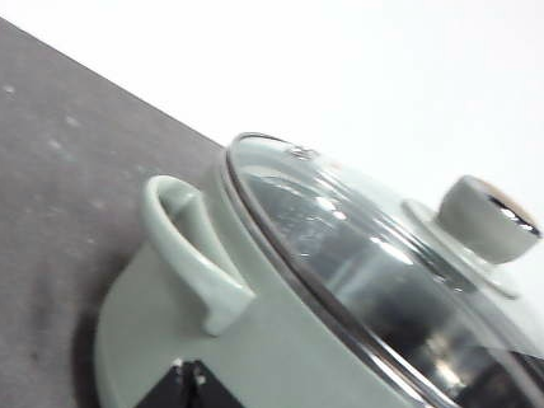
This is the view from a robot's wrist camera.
Q: lateral offset of the pot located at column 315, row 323 from the gripper fingers? Answer in inches.
A: 2 in right.
Q: After going 4 in forward, am I still short of the pot? Return a boolean.
A: False
